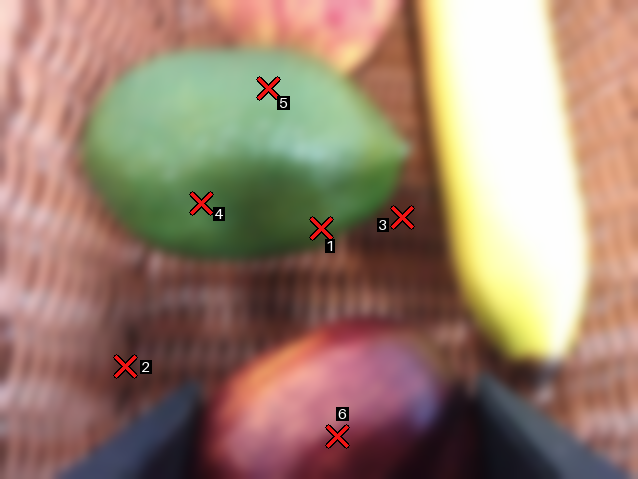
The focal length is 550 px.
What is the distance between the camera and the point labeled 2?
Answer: about 163 mm
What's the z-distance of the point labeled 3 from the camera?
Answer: about 189 mm
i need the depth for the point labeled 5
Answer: about 141 mm
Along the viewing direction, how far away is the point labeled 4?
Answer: about 141 mm
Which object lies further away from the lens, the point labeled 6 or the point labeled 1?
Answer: the point labeled 1
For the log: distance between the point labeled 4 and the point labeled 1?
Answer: about 32 mm
